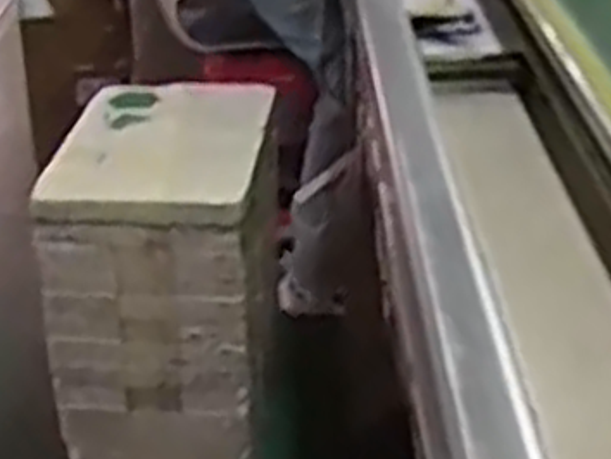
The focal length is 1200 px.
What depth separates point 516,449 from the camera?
2.083 ft

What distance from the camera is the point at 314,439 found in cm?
169.5

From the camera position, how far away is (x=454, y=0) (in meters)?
1.726

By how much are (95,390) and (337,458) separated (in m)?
0.342

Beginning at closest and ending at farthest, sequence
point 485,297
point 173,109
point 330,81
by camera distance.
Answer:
point 485,297
point 173,109
point 330,81

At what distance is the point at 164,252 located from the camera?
59.24 inches

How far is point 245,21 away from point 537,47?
84.0cm

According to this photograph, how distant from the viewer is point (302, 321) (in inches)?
81.29

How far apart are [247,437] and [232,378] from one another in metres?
0.106

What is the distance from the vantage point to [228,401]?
1.611 m

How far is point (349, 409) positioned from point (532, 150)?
54.8 cm

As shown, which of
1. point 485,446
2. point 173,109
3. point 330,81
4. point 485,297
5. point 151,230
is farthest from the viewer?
point 330,81

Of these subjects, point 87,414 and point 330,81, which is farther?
point 330,81

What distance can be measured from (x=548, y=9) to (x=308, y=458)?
69.7 centimetres

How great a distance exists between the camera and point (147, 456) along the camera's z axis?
5.473ft

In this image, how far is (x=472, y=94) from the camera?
138.2 cm

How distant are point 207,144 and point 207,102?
0.331 ft

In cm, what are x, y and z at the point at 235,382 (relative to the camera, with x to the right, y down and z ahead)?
(-9.3, 20.4, 160.1)

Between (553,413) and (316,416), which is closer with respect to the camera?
(553,413)

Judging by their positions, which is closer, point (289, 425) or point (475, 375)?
point (475, 375)

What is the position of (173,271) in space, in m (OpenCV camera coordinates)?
(-0.168, 0.054, 1.531)

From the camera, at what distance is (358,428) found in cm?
162.8

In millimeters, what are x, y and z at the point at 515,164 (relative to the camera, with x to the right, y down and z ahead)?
(206, -63, 1233)
